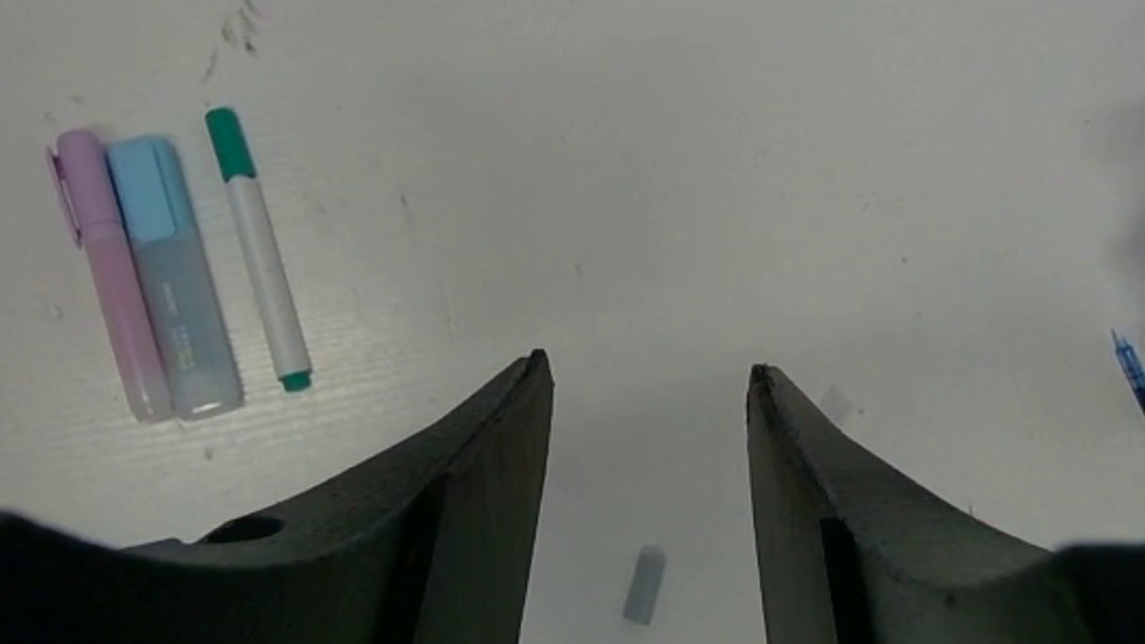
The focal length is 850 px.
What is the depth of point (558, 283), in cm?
40.3
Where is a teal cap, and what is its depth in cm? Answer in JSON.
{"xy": [227, 136], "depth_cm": 36.3}
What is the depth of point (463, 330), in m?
0.39
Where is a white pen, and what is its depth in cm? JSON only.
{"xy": [276, 304], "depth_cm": 35.9}
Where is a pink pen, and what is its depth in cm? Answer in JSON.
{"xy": [78, 160], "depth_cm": 32.9}
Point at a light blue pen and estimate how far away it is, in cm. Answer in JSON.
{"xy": [1131, 365], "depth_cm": 50.2}
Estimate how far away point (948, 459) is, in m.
0.46
